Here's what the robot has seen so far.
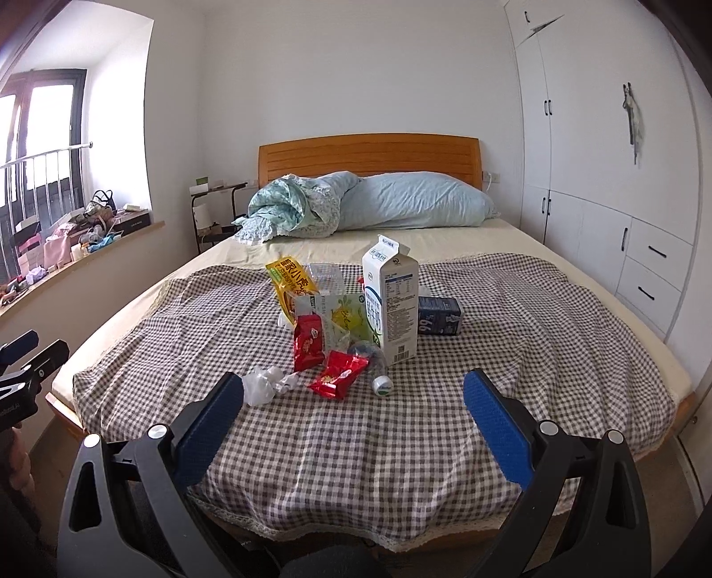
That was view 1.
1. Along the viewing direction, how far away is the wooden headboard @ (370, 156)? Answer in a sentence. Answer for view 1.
The range from the camera to the wooden headboard @ (370, 156) is 183.1 cm.
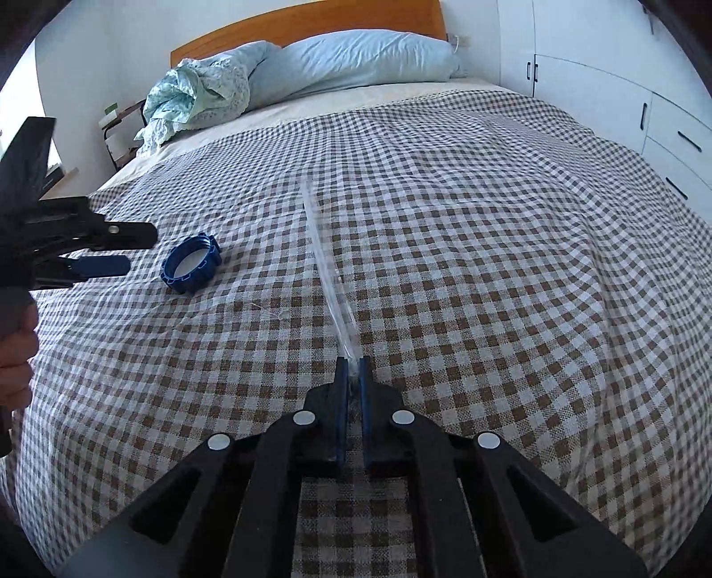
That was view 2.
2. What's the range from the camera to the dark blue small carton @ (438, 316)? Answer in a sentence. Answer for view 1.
The depth of the dark blue small carton @ (438, 316) is 54.0 cm.
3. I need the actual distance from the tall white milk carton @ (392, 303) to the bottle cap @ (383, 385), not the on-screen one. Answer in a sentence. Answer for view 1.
The direct distance between the tall white milk carton @ (392, 303) and the bottle cap @ (383, 385) works out to 12.9 cm.
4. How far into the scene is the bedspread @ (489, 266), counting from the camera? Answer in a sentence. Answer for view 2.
Relative to the camera, the bedspread @ (489, 266) sits at a depth of 15.2 cm.
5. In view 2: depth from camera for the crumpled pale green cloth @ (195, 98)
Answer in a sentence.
The depth at the crumpled pale green cloth @ (195, 98) is 60.0 cm.
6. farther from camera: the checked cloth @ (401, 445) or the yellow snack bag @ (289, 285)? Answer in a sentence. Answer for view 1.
Of the checked cloth @ (401, 445) and the yellow snack bag @ (289, 285), the one farther from the camera is the yellow snack bag.
